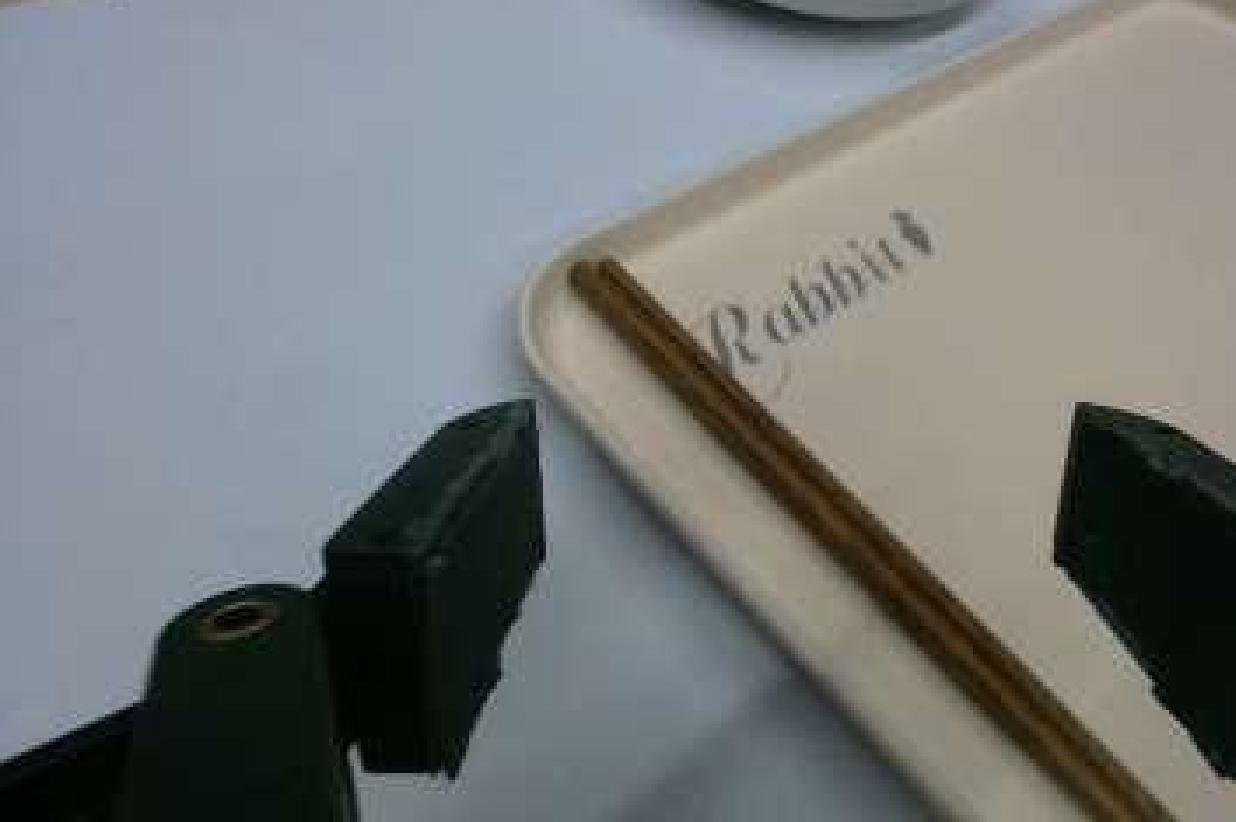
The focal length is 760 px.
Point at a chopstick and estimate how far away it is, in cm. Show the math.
Location: (964, 648)
Endpoints: (843, 570), (883, 530)
Apparent span = sqrt((883 - 843)**2 + (570 - 530)**2) = 57 px
Physical span ~ 1.3 cm
Depth = focal length * physical span / apparent span = 760 * 1.3 / 57 = 17.3 cm
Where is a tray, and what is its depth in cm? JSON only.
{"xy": [1139, 218], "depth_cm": 26.0}
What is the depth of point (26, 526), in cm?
16.5
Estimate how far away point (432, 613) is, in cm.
6.8
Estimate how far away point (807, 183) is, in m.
0.255
